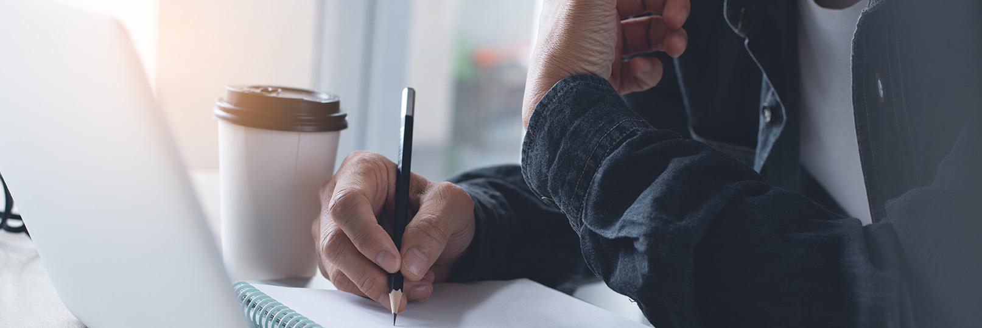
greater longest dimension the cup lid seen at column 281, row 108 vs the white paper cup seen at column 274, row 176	The white paper cup.
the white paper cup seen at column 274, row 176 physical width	7.5 centimeters.
